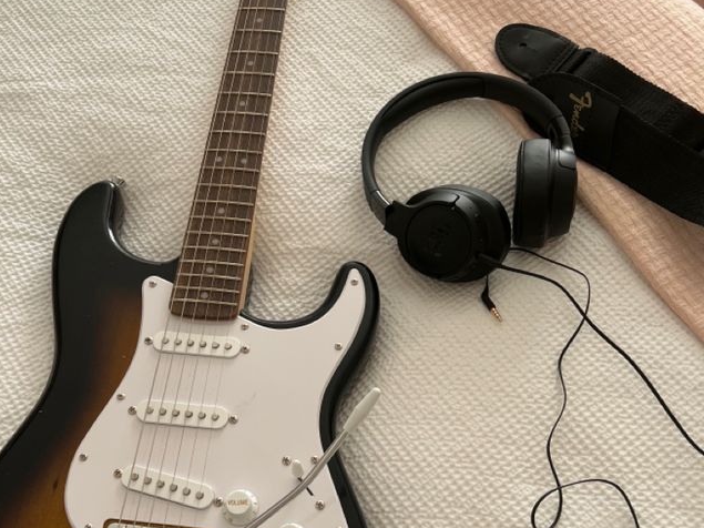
**Question:** is the headphone headband @ <446, 94> closer than 70cm to the camera
Write 1 for yes and 0 for no.
**Answer:** 0

**Question:** Compute the depth of the headphone ear cup @ <453, 232> in camera coordinates. [cm] Number only.
**Answer:** 93.1

**Question:** depth from camera for the guitar string @ <199, 264>
[cm] Number only.
**Answer:** 97.8

**Question:** From this vantage point, how far off is the guitar neck @ <237, 134>? [cm] Number only.
**Answer:** 104.6

**Question:** How distant is the headphone headband @ <446, 94> from the guitar string @ <199, 264>? [cm] Number only.
**Answer:** 25.1

**Question:** Guess how far the black headphones @ <472, 210> is from the lens. [cm] Number only.
**Answer:** 92.8

**Question:** How distant is the guitar neck @ <237, 134> from the headphone ear cup @ <453, 232>? [cm] Number only.
**Answer:** 22.3

